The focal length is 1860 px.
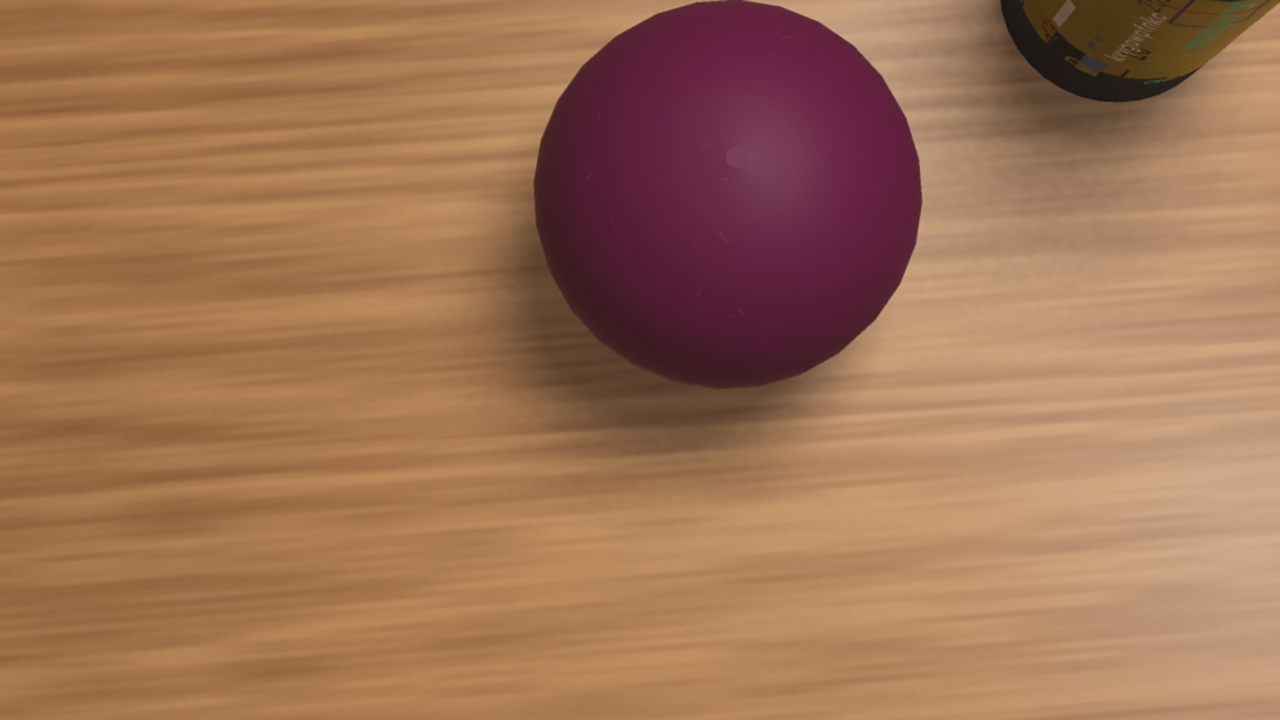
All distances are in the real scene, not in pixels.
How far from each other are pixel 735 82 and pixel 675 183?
19mm

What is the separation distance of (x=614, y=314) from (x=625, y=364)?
49 millimetres

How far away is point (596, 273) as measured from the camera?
0.302 m

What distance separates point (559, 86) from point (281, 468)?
90 millimetres

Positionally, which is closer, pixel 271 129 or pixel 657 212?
pixel 657 212

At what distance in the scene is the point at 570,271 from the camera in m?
0.308

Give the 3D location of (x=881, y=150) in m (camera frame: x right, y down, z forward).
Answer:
(0.039, -0.034, 0.300)

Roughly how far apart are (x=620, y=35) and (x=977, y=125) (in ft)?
0.270

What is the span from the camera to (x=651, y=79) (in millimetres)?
297

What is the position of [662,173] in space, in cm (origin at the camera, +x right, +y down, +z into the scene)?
(0.4, -2.9, 29.1)

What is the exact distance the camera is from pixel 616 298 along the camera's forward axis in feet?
0.990

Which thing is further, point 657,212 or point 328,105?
point 328,105

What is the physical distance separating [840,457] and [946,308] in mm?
35

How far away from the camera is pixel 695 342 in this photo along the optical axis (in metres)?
0.302

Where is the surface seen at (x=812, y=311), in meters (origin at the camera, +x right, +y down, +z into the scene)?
(0.028, -0.008, 0.300)

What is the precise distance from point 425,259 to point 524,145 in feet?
0.095

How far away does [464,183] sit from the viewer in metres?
0.356

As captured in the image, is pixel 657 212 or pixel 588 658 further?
pixel 588 658

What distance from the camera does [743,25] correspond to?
11.86 inches

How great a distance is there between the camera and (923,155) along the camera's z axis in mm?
357

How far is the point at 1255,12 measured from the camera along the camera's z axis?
30.1 cm
